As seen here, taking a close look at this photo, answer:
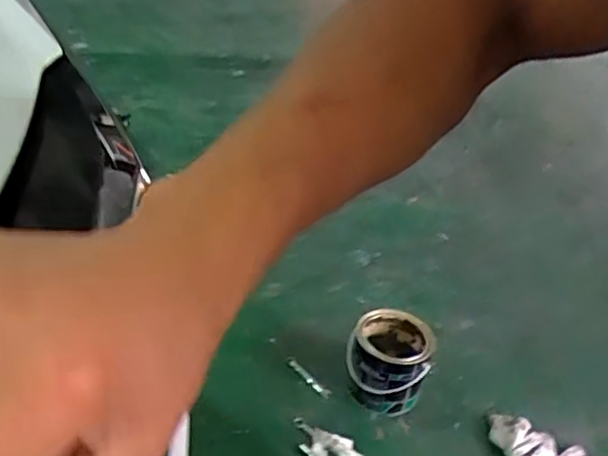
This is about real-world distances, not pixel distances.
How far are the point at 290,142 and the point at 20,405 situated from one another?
148 mm

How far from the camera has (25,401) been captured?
16.7 centimetres

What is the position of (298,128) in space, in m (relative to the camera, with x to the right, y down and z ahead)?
(-0.003, -0.042, 0.269)

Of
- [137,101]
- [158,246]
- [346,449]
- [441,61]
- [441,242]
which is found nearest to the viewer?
[158,246]

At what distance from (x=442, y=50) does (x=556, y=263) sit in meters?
2.018

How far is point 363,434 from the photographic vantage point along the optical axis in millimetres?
1278

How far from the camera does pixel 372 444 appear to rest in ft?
4.127

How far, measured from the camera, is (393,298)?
1705 millimetres

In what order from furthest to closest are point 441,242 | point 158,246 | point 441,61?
point 441,242
point 441,61
point 158,246

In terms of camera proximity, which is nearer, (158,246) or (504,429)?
(158,246)

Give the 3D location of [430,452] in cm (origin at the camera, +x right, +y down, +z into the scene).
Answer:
(25.5, 45.4, 126.0)

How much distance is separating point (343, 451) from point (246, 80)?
202.0cm

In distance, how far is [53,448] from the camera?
17.4 cm

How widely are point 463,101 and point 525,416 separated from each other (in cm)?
115.7

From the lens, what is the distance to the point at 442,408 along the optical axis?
1.341 metres

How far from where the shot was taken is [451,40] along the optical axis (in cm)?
30.6

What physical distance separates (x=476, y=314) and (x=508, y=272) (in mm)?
265

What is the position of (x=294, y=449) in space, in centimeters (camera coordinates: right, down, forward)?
(-1.9, 43.7, 122.3)

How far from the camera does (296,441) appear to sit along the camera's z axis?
1.231 meters

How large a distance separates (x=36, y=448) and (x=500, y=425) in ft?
4.197

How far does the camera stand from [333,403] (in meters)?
1.328

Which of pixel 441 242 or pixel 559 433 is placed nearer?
pixel 559 433

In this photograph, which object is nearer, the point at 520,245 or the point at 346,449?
the point at 346,449
